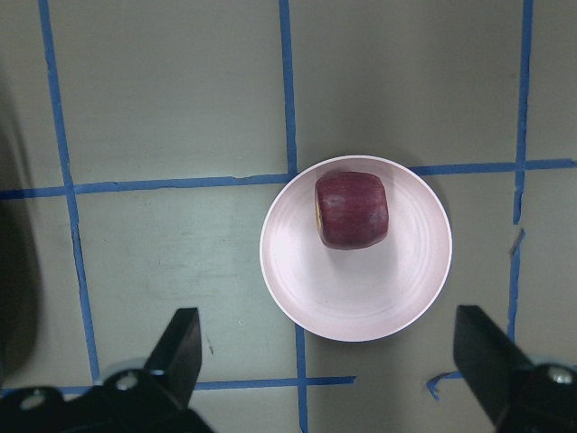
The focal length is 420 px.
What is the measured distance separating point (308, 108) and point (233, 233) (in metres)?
0.15

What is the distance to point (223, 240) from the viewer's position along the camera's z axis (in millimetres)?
461

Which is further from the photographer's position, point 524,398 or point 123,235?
point 123,235

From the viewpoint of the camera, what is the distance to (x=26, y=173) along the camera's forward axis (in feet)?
1.48

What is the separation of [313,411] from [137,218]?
0.30 m

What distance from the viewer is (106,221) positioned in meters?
0.46

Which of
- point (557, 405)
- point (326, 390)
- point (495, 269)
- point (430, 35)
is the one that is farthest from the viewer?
point (326, 390)

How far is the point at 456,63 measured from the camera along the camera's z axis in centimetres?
42.0

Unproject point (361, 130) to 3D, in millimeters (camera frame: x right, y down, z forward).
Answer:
(75, -89, 435)

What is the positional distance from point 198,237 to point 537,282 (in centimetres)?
37.5

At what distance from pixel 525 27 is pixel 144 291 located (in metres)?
0.48

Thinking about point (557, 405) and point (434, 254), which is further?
point (434, 254)

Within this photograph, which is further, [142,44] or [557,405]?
[142,44]

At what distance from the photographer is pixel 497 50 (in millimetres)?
416

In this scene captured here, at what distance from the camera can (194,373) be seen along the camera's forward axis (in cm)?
13.9

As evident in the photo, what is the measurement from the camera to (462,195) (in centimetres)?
44.4

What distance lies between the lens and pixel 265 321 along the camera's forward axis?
1.565ft

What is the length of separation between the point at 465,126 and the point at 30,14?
45.1 centimetres

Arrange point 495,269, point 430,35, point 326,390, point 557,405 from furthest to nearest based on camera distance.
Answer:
point 326,390, point 495,269, point 430,35, point 557,405

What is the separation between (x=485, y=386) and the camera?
121 millimetres

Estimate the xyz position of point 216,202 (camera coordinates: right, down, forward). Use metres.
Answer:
(-0.077, -0.015, 0.453)

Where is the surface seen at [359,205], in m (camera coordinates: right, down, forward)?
(0.064, -0.010, 0.382)

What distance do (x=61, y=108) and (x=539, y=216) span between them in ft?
1.68
